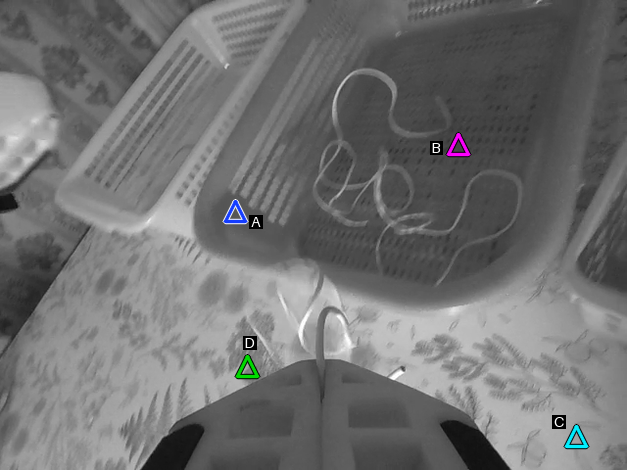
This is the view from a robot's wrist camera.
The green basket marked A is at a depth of thirty-three centimetres.
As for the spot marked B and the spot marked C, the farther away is the spot marked B.
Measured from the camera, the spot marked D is thirty-three centimetres away.
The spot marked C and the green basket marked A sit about twenty-eight centimetres from each other.
